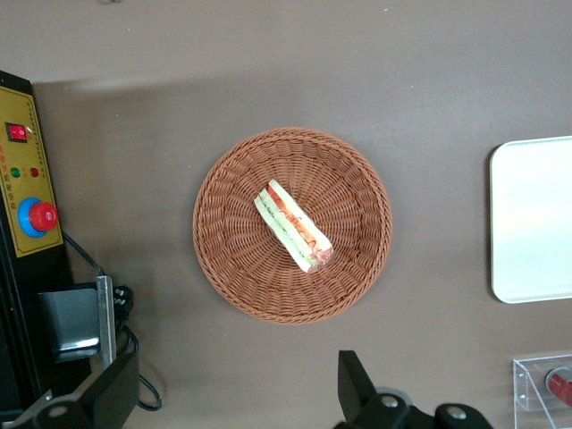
- between the point at 454,140 and the triangular white-bread sandwich near 294,226 which is further from camera
Reply in plain English.
- The point at 454,140 is further away.
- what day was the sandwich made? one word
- Unknown
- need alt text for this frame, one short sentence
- Top-down view of a wrapped sandwich in a round wicker basket on a grey surface.
- The point at 366,153 and the triangular white-bread sandwich near 294,226: distance? (in cm) Reply in plain English.
- Roughly 18.0 cm.
- What's the distance to the point at 366,153 from the camera position? (in cm) Reply in plain English.
- Approximately 55.0 cm.
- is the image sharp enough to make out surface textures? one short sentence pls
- Yes, it's sharp enough to see fine surface texture.
